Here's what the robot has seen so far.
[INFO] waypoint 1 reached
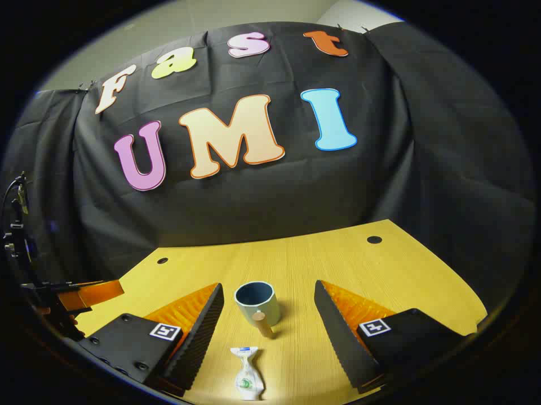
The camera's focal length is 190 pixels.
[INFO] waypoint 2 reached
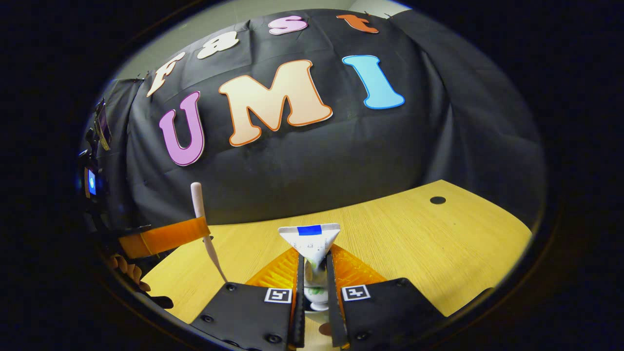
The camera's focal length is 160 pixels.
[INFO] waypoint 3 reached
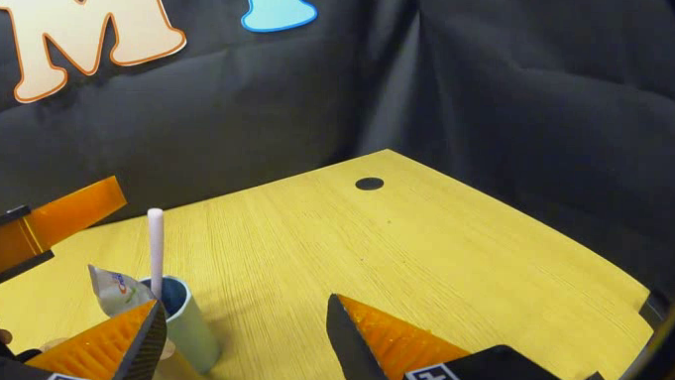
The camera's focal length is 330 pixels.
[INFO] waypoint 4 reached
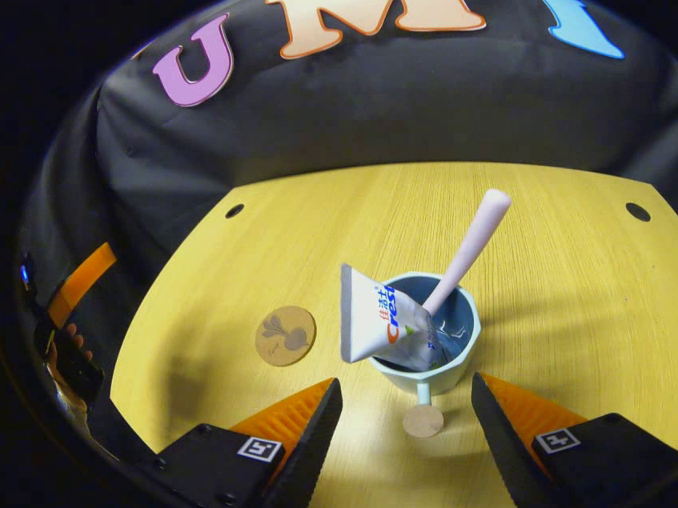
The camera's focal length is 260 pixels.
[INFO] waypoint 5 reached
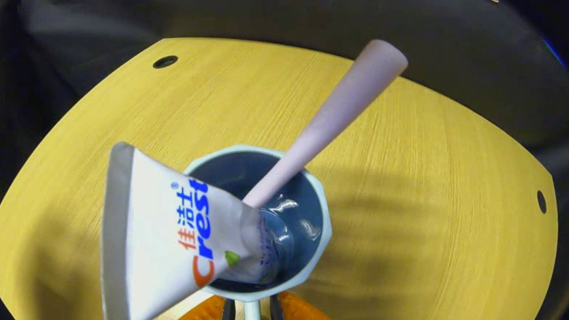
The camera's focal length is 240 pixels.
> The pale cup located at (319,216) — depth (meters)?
0.101
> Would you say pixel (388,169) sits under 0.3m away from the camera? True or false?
true
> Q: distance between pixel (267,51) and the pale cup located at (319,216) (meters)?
0.384
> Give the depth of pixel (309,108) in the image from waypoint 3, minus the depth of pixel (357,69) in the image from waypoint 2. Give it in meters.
0.244
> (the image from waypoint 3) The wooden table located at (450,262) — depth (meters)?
0.386
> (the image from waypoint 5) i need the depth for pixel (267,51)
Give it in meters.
0.386
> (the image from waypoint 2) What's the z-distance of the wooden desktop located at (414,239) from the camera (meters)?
0.277
